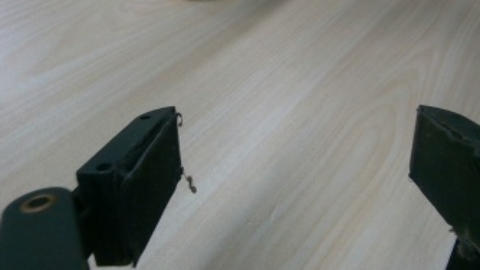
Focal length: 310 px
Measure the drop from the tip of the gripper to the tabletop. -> ~61 mm.
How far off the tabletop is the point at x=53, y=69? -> ~0 mm.
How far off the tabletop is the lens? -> ~154 mm.
